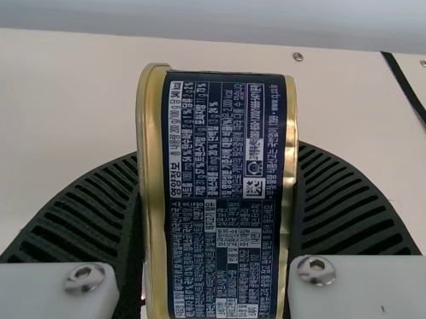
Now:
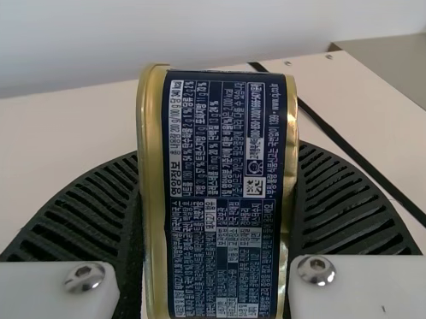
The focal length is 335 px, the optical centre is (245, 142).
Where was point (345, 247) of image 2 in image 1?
on the gripper
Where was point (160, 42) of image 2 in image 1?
[294, 2]
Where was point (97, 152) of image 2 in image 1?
hidden
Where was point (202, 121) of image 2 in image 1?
moved
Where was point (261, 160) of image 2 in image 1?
moved
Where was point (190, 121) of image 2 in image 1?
moved
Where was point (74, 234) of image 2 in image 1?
on the gripper
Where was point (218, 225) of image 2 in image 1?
moved
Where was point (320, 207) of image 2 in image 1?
on the gripper
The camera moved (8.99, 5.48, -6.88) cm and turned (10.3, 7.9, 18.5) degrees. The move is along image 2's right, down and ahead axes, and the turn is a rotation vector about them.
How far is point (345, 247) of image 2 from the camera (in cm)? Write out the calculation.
In image 1: it moves with the camera, so can't triangulate
Estimated depth ≈ 8.2 cm
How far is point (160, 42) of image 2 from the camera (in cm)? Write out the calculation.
In image 1: (294, 2)
Lens distortion: small
Corrected for the turn = (294, 2) rotated by (-10.3, -7.9, -18.5) degrees = (212, 67)
Disparity in x = 212 − 160 = 52 px
Pixels from centre = 212 − 245 = -33 px
Depth = (focal length × move right − pixels from centre × move ahead) / disparity = (335 × 8.99 − (-33) × (-6.88)) / 52 = (3011.65 − 227.04) / 52 = 2784.61 / 52 = 53.6 cm
